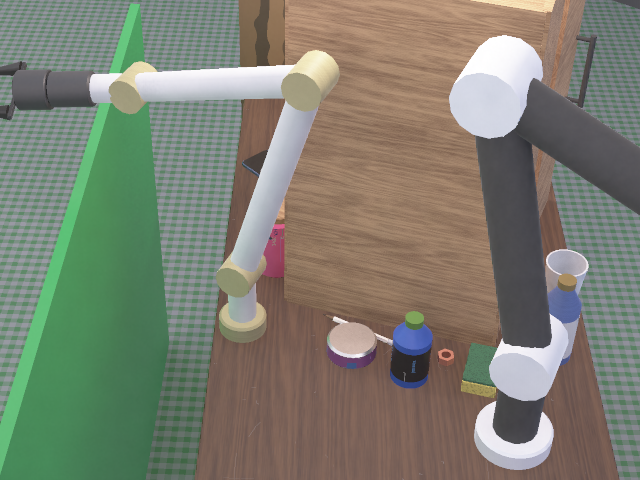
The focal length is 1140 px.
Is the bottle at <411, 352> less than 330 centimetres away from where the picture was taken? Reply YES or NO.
YES
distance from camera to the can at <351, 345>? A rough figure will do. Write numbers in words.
One hundred ninety-one centimetres
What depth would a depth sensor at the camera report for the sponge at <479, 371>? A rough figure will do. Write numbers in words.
One hundred eighty-seven centimetres
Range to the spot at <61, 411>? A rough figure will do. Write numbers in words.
One hundred eighty-three centimetres
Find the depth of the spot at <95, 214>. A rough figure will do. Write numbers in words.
Two hundred five centimetres
